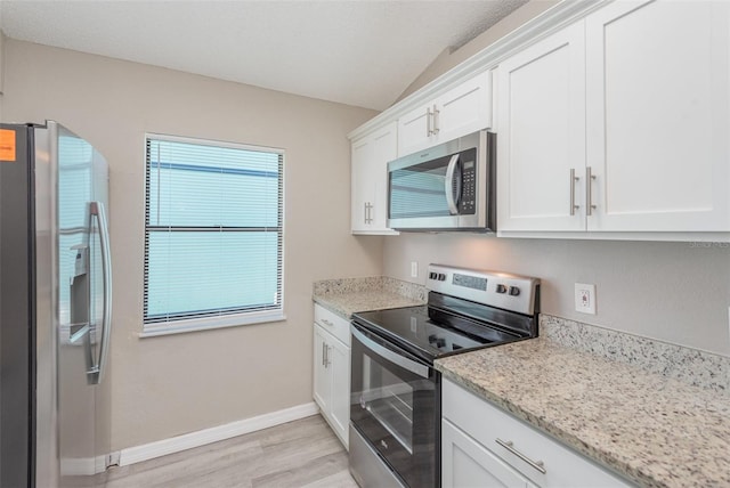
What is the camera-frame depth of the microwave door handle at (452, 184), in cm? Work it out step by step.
Opposite edges: (453, 154), (453, 215)
Actual size across the view: about 28.1 cm
Apparent size = 215 - 154 = 61 px
Focal length: about 340 px
Distance from the camera = focal length * actual size / apparent size = 340 * 28.1 / 61 = 156.6 cm
